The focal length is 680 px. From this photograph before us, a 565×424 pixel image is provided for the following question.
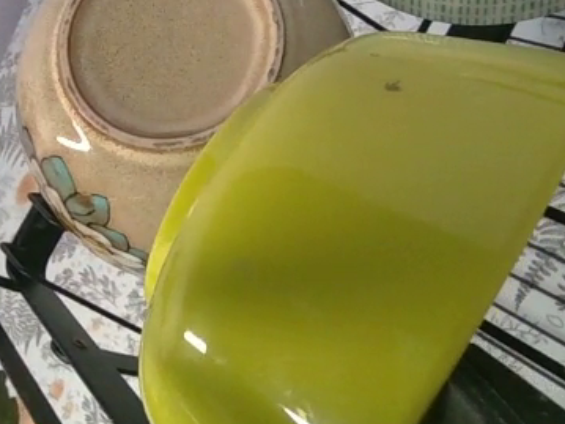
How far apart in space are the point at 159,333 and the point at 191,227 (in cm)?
1.7

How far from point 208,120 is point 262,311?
3.04 inches

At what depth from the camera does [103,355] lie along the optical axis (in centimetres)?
20.9

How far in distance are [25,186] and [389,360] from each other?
2.379ft

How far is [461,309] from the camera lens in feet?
0.29

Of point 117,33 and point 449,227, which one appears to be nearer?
point 449,227

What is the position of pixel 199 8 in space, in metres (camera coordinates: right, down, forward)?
(-0.022, -0.052, 0.170)

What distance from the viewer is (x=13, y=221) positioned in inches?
29.00

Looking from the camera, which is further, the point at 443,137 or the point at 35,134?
the point at 35,134

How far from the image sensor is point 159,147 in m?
0.16

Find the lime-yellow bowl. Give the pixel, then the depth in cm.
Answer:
(347, 268), 9.5 cm

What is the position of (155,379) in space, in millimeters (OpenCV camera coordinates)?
(-20, 26, 104)

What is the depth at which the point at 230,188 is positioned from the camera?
10.5cm

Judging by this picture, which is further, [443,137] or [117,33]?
[117,33]

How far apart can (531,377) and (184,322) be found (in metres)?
0.31

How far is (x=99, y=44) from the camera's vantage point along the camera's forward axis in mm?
167

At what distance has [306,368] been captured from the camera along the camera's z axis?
9.2cm

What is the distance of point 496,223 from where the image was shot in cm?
9.2
